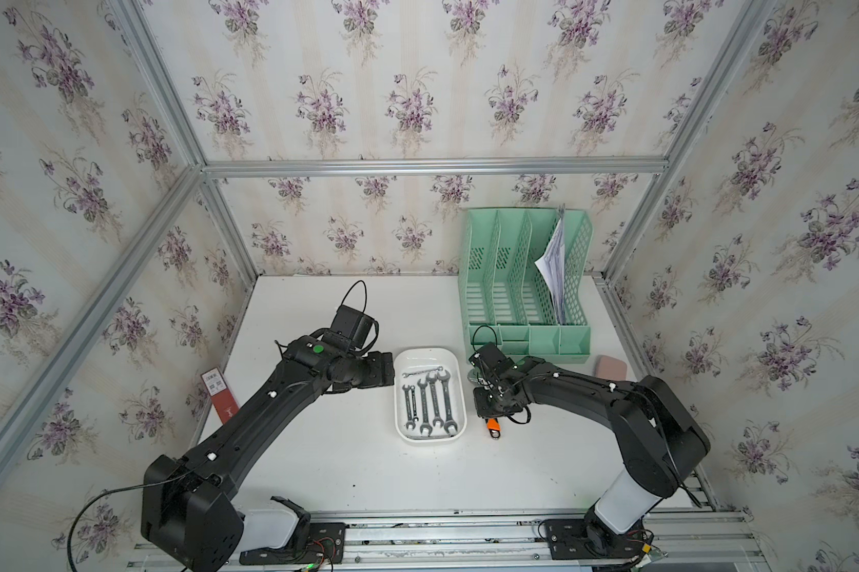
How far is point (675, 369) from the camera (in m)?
0.988
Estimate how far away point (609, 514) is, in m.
0.624
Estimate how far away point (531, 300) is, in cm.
117.1
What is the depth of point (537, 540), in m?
0.760
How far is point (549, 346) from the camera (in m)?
1.021
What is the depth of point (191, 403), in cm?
94.4
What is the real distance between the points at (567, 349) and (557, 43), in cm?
72.8
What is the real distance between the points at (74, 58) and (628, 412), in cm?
101.7
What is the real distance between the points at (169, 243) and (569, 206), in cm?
105.0
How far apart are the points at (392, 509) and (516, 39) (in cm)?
102.9
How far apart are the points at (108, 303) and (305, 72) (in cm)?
61.4
